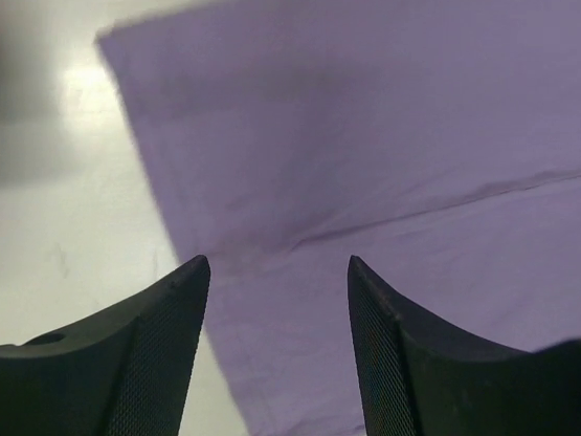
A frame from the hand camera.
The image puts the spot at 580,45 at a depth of 23.0 centimeters.
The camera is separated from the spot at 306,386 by 30.3 centimeters.
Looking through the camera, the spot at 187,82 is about 21.2 centimeters away.
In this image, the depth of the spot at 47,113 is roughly 20.9 centimeters.
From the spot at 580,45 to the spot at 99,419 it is 28.7 centimeters.
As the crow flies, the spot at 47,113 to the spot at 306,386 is 24.3 centimeters.
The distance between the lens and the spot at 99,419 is 6.8 centimeters.
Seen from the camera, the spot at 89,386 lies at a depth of 6.3 centimeters.
